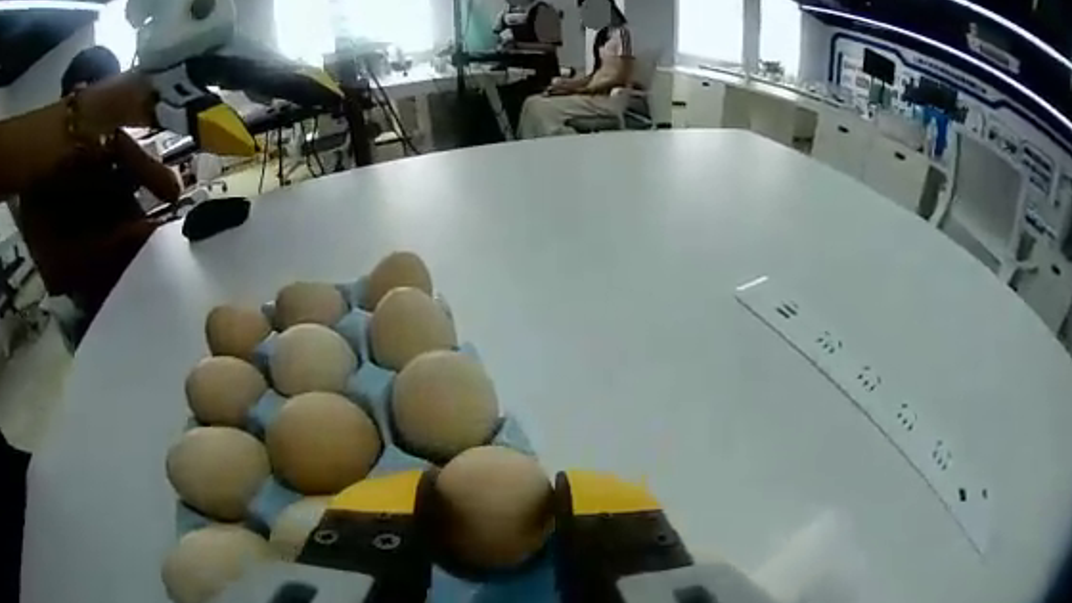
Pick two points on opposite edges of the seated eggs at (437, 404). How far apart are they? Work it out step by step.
Physical span ≈ 4.1 cm
Edge pixels: (393, 424), (492, 382)
Span in the image = √((492 − 393)² + (424 − 382)²) = 108 px
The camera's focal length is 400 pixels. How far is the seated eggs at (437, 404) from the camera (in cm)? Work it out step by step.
Depth = focal length × physical span / span in the image = 400 × 4.1 / 108 = 15.2 cm
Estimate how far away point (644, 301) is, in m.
0.261
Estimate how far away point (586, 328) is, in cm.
24.2
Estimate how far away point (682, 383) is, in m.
0.199
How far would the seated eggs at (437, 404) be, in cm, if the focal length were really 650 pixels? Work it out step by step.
Depth = focal length × physical span / span in the image = 650 × 4.1 / 108 = 24.7 cm
